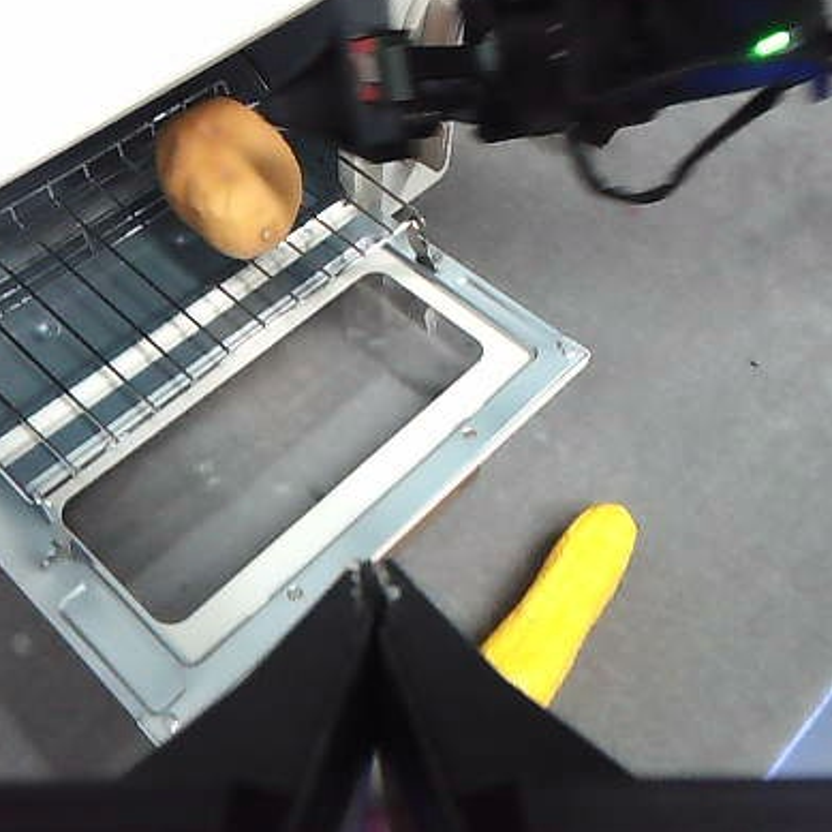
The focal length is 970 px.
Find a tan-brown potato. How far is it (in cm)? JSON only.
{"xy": [225, 165], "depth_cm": 47.6}
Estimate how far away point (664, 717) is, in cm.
45.5
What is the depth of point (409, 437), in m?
0.49
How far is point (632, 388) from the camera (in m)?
0.57
